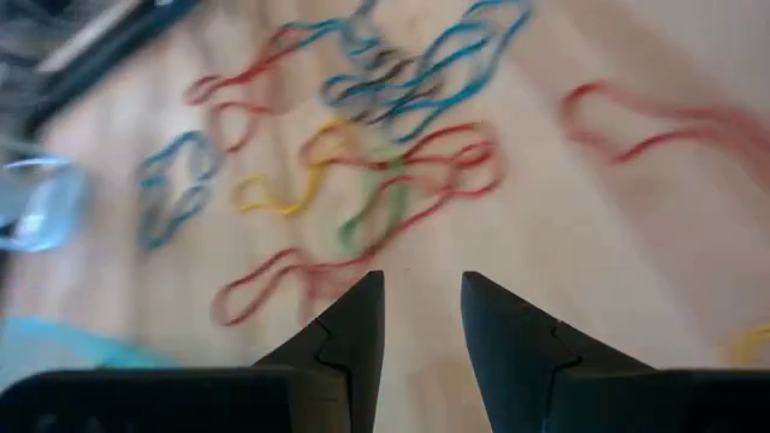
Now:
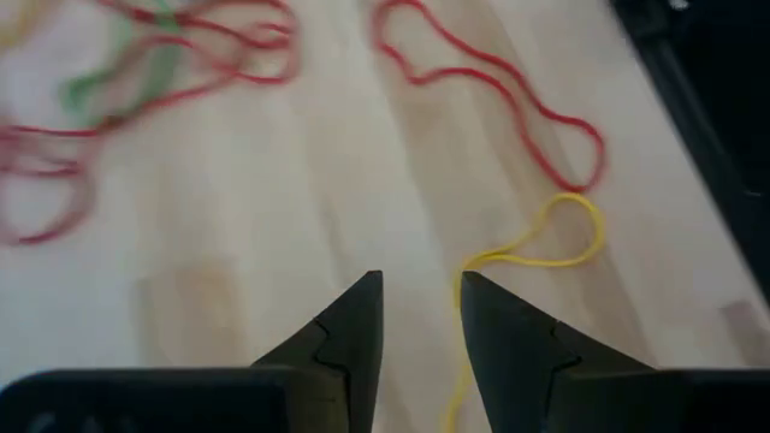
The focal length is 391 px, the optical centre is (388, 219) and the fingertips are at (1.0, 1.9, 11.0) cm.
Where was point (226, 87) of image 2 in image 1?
[447, 204]
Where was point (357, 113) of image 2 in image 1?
[568, 201]
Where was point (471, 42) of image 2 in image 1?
[671, 105]
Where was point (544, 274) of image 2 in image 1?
out of view
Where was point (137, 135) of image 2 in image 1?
[390, 255]
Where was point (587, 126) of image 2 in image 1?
out of view
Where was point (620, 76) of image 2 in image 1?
out of view
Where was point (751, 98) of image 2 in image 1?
out of view
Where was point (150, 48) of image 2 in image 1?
[386, 188]
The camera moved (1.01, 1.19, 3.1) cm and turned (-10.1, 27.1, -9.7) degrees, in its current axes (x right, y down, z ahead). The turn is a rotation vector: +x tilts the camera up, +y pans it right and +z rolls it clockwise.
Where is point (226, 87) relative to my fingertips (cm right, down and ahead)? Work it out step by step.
Same point in image 1: (447, 204)
Lens distortion: small
Without the rotation = (447, 204) rotated by (10.1, -27.1, 9.7) degrees = (265, 125)
Parallax in x = 265 - 226 = 39 px
Pixels from centre = 265 - 388 = -123 px
Depth = (focal length * move right - pixels from centre * move ahead) / parallax = (391 * 1.01 - (-123) * 3.1) / 39 = (394.91 - (-381.3)) / 39 = 776.21 / 39 = 19.9 cm
Right of the camera = (x - centre x) * depth / focal length = (226 - 388) * 19.9 / 391 = -8.2 cm
Down from the camera = (y - centre y) * depth / focal length = (87 - 219) * 19.9 / 391 = -6.7 cm
From the fingertips = (right, down, depth) - fingertips = (-8.2, -6.7, 19.9) - (1.0, 1.9, 11.0) = (-9.2, -8.6, 8.9) cm
Would the fingertips close on that exact spot? no
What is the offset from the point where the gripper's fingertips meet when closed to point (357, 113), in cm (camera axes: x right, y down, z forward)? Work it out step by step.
Same point in image 1: (568, 201)
Lens distortion: small
Without the rotation = (568, 201) rotated by (10.1, -27.1, 9.7) degrees = (380, 148)
Parallax in y = 148 - 113 = 35 px
Pixels from centre = 148 - 219 = -71 px
Depth = (focal length * move down - pixels from centre * move ahead) / parallax = (391 * 1.19 - (-71) * 3.1) / 35 = (465.29 - (-220.1)) / 35 = 685.39 / 35 = 19.6 cm
Right of the camera = (x - centre x) * depth / focal length = (357 - 388) * 19.6 / 391 = -1.6 cm
Down from the camera = (y - centre y) * depth / focal length = (113 - 219) * 19.6 / 391 = -5.3 cm
From the fingertips = (right, down, depth) - fingertips = (-1.6, -5.3, 19.6) - (1.0, 1.9, 11.0) = (-2.6, -7.2, 8.6) cm
Would the fingertips close on that exact spot? no
